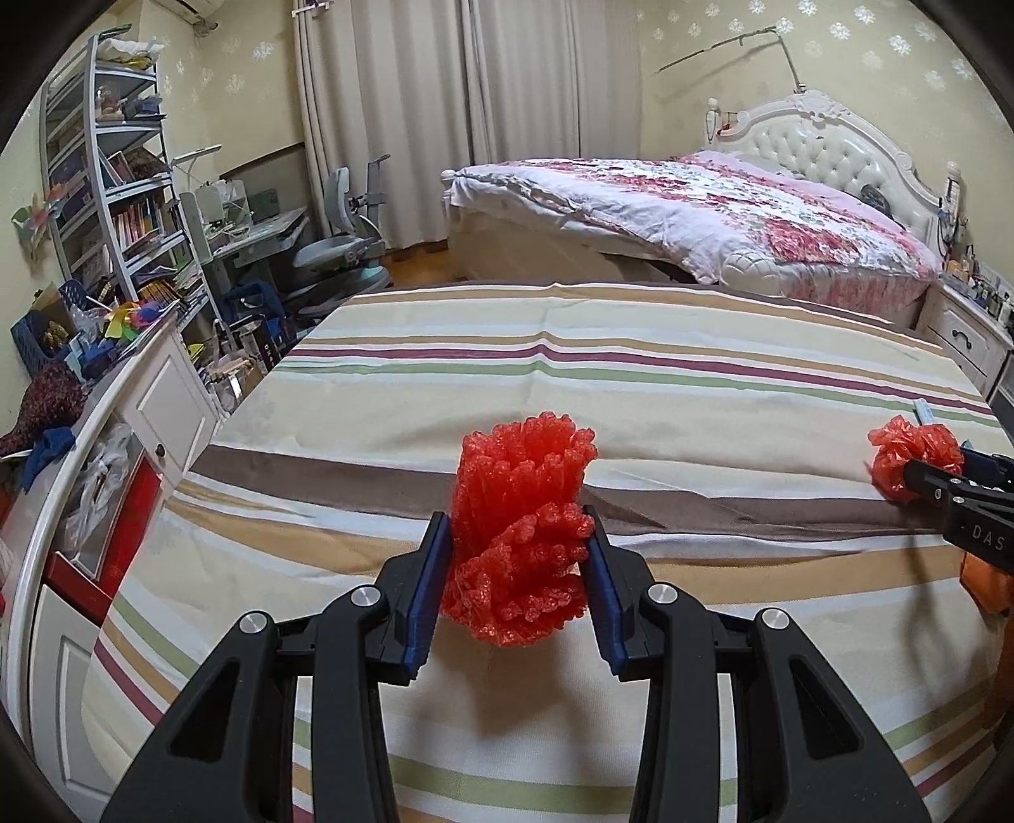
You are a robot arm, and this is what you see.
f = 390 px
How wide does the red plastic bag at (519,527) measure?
3.8 cm
